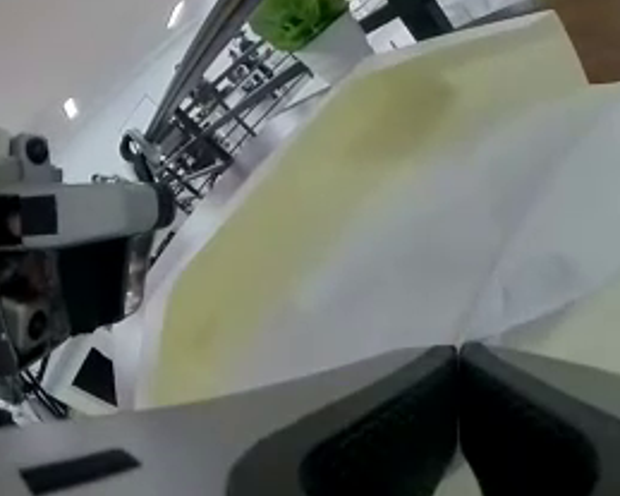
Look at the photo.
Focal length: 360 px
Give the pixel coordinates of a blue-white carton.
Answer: not found
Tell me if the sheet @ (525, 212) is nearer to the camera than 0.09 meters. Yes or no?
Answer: no
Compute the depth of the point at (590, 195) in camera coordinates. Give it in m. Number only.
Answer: 0.122
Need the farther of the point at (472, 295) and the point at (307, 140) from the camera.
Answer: point at (307, 140)
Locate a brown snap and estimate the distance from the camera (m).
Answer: not in frame
